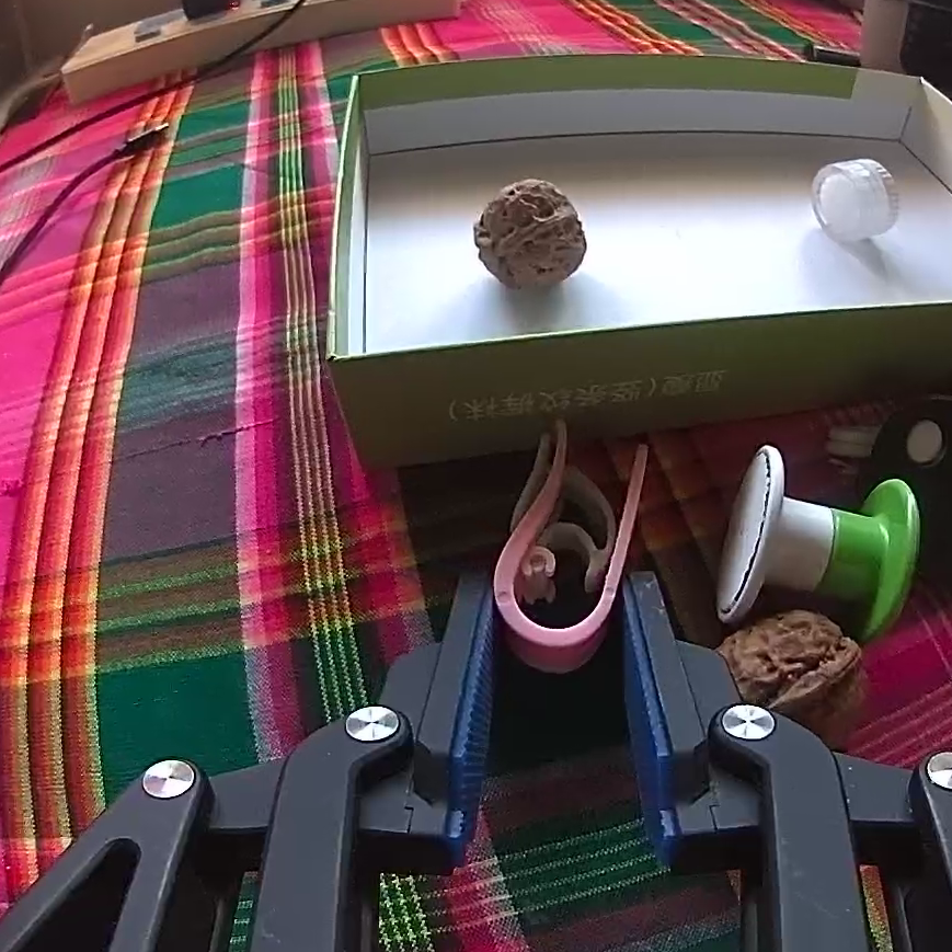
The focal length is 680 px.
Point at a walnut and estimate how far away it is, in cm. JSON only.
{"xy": [530, 231], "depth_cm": 16.7}
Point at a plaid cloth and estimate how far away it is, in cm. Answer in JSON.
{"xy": [117, 554], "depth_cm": 13.1}
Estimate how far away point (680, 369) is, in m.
0.138
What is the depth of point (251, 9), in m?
0.320
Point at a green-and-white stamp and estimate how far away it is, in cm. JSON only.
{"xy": [818, 543], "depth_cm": 11.2}
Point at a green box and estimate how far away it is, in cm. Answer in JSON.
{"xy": [709, 379], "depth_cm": 14.2}
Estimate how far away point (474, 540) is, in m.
0.139
